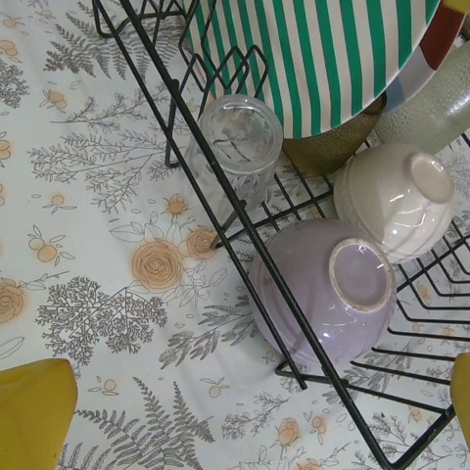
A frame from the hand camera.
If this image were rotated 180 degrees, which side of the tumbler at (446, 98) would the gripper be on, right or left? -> Right.
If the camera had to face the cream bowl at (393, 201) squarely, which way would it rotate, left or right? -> Right.
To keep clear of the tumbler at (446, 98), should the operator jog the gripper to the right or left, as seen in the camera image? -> Left.
